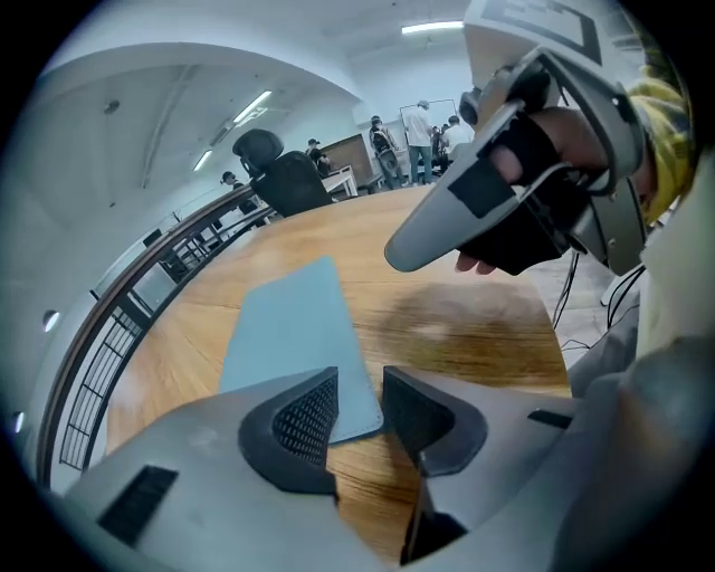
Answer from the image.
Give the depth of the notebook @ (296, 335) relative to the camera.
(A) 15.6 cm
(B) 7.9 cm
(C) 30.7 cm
A
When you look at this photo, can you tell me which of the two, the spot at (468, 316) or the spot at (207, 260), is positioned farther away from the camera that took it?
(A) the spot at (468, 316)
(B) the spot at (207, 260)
B
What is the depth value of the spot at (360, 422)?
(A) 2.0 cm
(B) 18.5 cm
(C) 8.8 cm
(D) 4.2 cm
C
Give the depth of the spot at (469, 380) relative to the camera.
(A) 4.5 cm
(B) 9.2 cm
B
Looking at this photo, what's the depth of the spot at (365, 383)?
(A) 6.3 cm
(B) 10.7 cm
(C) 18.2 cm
B
